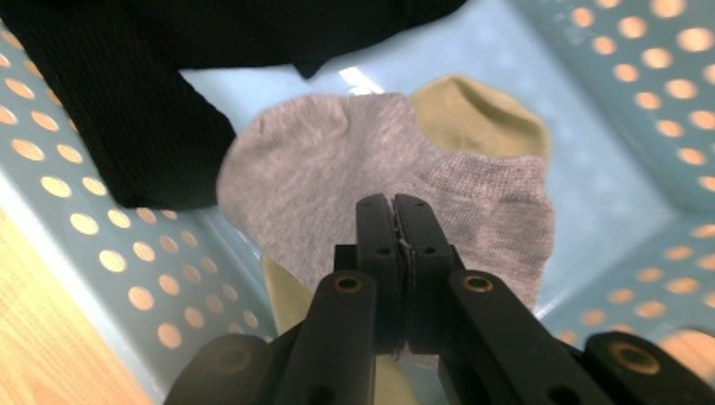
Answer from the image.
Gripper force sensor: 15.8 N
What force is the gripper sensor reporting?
The gripper force sensor reports 15.8 N.
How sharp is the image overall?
The image is somewhat soft, with slight blur in places.
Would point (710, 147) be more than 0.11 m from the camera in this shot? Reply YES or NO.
YES.
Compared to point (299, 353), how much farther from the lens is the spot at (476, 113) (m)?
0.116 m.
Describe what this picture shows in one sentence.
A black gripper reaches over a grey sock lying on a yellowish-green item in a light blue basket with round holes, with a black knitted item beside them.
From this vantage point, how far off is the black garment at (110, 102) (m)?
0.156 m.
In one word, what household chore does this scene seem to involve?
Laundry
